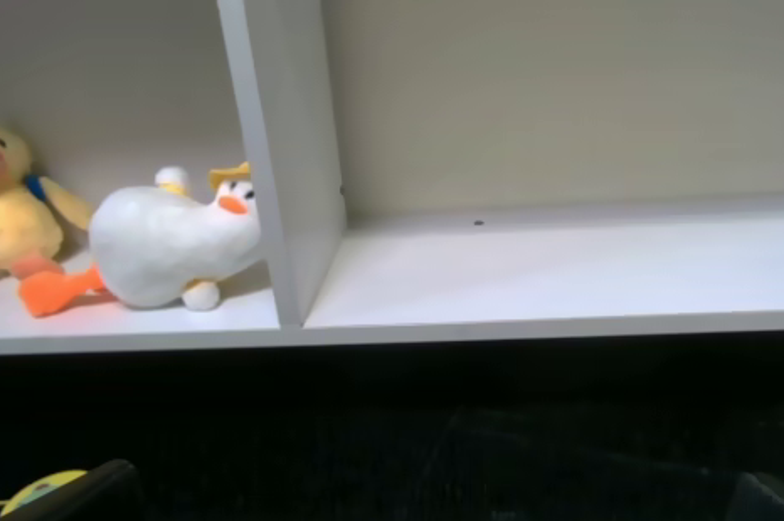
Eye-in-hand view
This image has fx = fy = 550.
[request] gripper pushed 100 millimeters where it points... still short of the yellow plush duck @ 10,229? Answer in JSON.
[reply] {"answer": true}
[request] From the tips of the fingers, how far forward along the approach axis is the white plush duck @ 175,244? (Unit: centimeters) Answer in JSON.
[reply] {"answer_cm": 23.2}
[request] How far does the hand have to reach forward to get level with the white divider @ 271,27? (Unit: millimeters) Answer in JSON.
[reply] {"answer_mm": 245}
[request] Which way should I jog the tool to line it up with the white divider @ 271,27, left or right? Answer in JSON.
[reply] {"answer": "left"}
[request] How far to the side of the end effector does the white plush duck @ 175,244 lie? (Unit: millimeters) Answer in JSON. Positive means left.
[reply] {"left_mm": 143}
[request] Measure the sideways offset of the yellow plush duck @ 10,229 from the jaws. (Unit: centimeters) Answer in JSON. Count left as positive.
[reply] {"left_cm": 30.1}
